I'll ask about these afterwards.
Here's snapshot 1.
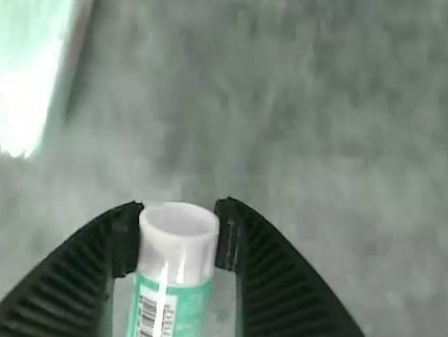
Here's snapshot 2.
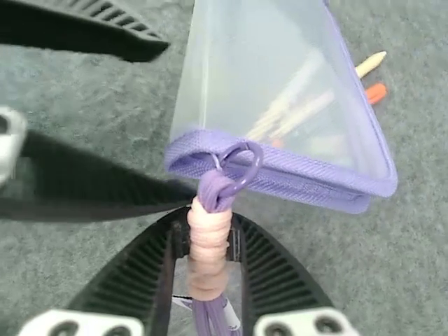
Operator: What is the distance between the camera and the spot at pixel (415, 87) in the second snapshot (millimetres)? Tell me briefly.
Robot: 318 mm from the camera.
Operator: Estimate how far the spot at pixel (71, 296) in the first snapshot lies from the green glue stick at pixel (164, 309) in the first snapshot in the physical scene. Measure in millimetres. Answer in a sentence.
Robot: They're about 30 mm apart.
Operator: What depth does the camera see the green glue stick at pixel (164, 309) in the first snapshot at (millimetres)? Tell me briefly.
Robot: Estimated at 117 mm.
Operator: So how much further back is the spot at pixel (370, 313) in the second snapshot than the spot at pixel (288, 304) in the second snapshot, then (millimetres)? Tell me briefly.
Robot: Roughly 205 mm.
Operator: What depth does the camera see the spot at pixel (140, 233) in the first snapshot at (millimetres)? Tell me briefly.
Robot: Maybe 117 mm.
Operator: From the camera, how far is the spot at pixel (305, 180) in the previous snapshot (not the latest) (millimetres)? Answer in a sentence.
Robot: It's 145 mm away.
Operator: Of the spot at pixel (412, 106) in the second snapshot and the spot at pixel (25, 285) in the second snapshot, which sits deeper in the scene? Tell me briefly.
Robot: Probably the spot at pixel (412, 106) in the second snapshot.
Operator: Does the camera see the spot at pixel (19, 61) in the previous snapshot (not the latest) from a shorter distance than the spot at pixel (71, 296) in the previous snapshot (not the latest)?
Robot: No.
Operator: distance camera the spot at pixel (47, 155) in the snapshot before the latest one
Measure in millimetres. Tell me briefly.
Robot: Maybe 138 mm.
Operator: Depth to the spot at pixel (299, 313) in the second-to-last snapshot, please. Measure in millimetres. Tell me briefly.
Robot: Estimated at 91 mm.
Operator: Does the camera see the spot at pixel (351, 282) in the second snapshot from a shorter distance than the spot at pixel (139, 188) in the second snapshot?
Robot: No.
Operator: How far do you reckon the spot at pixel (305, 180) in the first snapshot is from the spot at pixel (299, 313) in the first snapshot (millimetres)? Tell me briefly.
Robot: Best guess: 60 mm.
